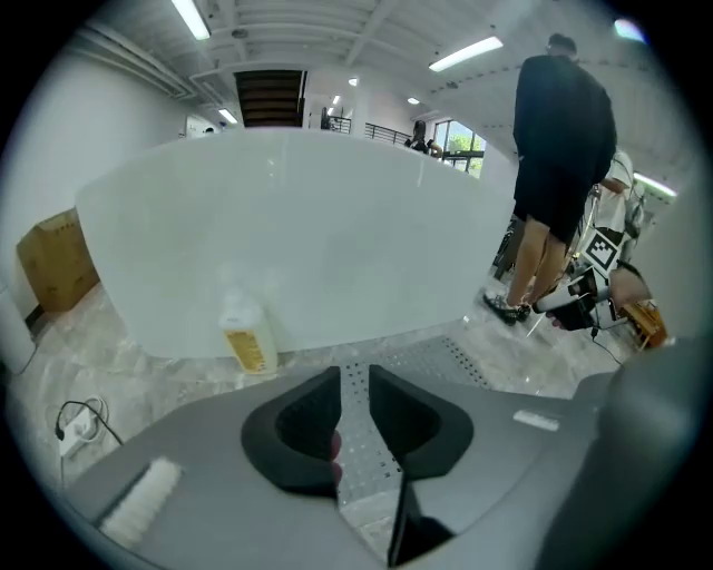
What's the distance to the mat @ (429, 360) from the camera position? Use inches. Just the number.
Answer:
20.3
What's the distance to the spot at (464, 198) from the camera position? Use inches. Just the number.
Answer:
16.2
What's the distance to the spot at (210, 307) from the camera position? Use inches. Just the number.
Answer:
13.5
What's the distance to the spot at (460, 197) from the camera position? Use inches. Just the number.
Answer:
16.0
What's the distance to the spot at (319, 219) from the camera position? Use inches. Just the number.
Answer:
13.3
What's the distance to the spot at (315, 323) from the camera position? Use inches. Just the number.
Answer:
18.5
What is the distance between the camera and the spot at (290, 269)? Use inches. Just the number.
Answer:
14.6
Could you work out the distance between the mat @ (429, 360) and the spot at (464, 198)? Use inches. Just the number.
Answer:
20.6
